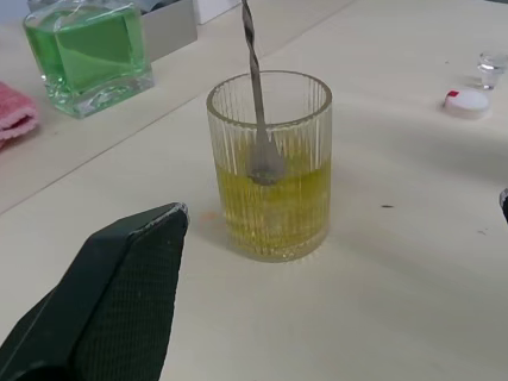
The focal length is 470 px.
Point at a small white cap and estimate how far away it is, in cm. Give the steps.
Position in the image: (470, 104)
Endpoints: (447, 98), (488, 108)
Apparent size = √((488 − 447)² + (108 − 98)²) = 42 px
Actual size ≈ 3.7 cm
Distance = focal length × actual size / apparent size = 470 × 3.7 / 42 = 41.4 cm
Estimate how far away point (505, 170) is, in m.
0.345
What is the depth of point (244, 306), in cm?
25.1
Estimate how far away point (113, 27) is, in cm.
43.4
